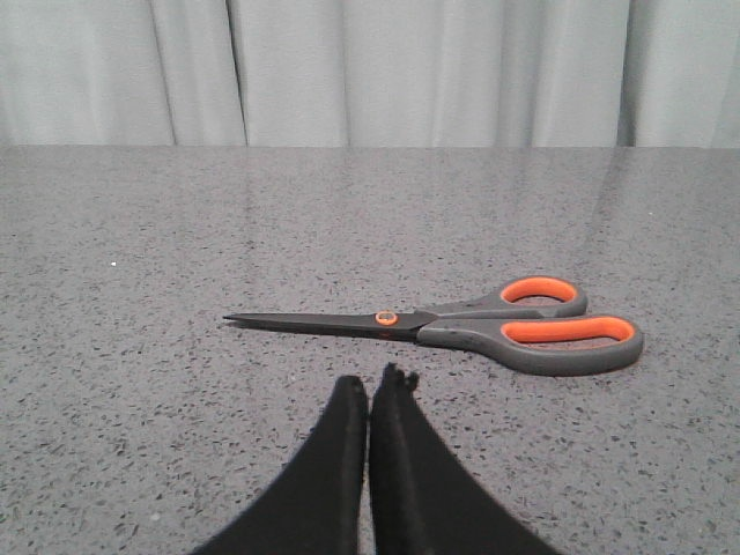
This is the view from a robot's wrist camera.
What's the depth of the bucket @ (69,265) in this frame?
Not in the image
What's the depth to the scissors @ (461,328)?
27.4 centimetres
